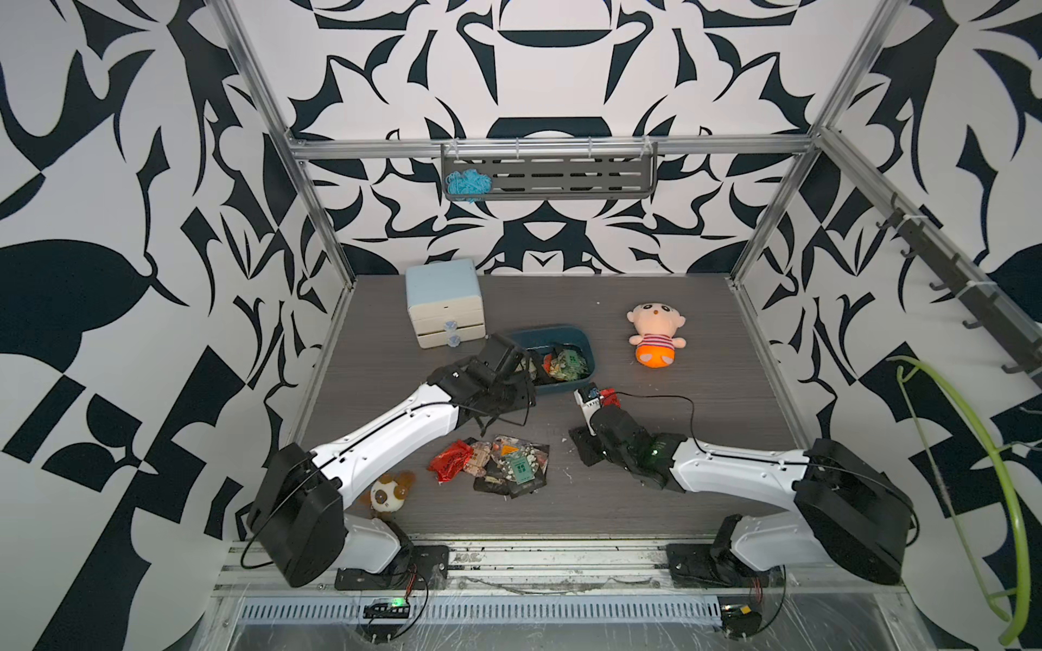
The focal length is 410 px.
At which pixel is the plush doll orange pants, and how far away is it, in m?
(658, 324), 1.023 m
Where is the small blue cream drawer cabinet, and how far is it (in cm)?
(443, 298), 96.7 cm
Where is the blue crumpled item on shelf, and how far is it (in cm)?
(469, 183), 92.0 cm
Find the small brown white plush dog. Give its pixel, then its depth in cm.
(385, 496), 80.3 cm
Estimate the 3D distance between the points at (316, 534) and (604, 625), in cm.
54.9
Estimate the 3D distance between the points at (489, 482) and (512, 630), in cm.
25.0
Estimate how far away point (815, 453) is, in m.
0.476
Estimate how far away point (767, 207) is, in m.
1.084
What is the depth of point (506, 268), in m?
1.249
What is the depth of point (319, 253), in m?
1.129
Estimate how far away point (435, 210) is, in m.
1.092
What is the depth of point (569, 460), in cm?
88.8
